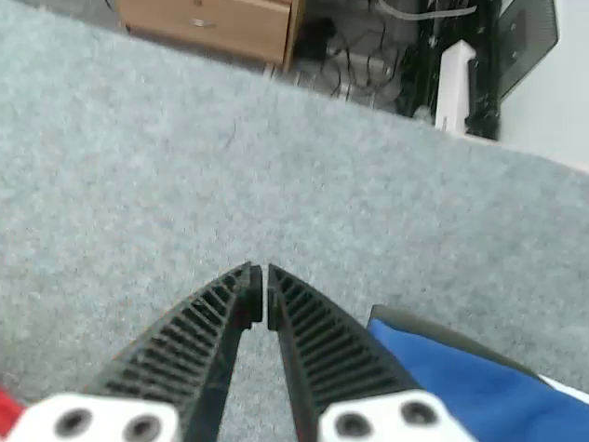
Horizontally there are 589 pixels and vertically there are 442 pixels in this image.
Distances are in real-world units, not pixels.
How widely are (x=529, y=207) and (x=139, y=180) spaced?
0.33 m

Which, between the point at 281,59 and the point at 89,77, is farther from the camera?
the point at 281,59

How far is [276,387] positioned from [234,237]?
114 millimetres

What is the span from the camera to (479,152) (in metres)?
0.38

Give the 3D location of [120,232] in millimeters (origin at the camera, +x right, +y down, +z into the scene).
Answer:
(-134, 9, 324)

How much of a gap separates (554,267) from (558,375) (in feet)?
0.28

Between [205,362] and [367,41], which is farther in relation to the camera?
[367,41]

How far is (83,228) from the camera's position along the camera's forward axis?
322 mm

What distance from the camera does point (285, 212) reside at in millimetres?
343

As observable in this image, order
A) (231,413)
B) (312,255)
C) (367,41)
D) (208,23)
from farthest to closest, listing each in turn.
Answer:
(367,41) > (208,23) > (312,255) > (231,413)

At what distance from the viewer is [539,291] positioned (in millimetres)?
343

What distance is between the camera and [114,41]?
1.259 ft

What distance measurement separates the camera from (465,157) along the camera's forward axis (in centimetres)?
37.8

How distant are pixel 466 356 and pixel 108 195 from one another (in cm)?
28.1

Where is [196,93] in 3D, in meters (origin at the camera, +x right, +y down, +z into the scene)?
(-0.087, -0.113, 0.373)

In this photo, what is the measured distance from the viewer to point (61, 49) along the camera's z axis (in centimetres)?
37.4

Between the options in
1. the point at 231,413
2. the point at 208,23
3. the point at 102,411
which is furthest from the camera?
the point at 208,23

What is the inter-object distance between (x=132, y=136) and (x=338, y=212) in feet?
0.60

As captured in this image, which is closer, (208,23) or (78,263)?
(78,263)

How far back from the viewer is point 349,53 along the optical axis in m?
1.29

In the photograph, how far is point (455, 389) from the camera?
0.843 ft

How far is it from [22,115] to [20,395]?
21.9cm

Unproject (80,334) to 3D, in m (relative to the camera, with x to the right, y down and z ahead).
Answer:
(-0.150, 0.079, 0.296)
